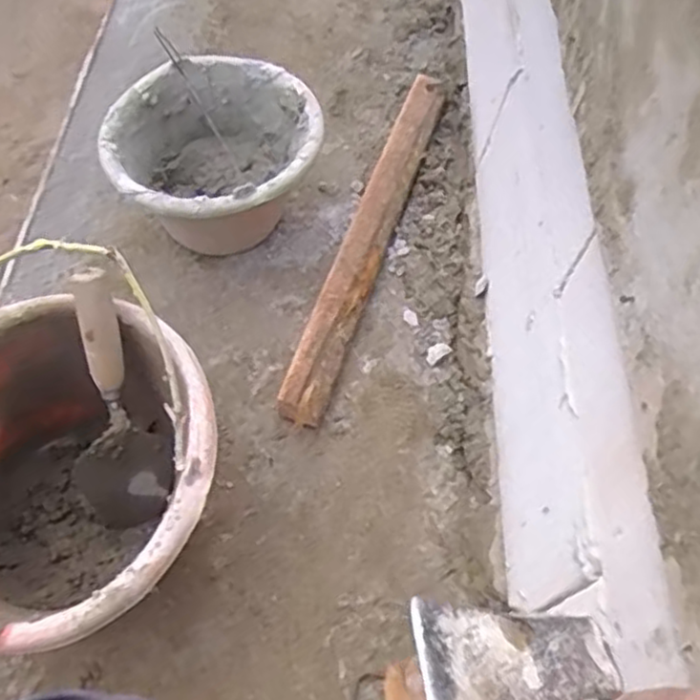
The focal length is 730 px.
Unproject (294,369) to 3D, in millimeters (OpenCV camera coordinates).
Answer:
(-63, 21, 830)

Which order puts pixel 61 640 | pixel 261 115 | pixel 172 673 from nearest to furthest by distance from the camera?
pixel 61 640 < pixel 172 673 < pixel 261 115

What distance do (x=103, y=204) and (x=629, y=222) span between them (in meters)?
0.717

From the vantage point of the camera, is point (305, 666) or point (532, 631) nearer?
point (532, 631)

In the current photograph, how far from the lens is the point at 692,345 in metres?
0.432

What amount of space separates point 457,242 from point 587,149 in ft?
1.268

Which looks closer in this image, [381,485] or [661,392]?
[661,392]

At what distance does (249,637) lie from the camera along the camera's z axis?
729mm

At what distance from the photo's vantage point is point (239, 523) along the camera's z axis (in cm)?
78.3

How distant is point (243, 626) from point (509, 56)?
71.7 centimetres

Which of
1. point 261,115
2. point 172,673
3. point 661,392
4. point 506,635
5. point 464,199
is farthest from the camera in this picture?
point 464,199

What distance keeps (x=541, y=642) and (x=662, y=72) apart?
371 mm

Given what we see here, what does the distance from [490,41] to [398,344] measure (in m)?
0.442

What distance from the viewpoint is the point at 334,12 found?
1241 mm

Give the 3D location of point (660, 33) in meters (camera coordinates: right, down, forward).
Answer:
(0.206, -0.211, 0.493)

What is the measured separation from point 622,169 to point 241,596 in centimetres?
53.0

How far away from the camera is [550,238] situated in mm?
715

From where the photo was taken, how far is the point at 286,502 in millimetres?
805

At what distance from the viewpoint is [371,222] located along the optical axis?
0.956 metres

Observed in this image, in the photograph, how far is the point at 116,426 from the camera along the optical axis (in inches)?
26.62

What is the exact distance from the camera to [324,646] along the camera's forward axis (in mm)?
730

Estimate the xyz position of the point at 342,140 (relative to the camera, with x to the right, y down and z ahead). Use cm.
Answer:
(-1.2, -31.7, 109.7)

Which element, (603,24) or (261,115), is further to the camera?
(261,115)
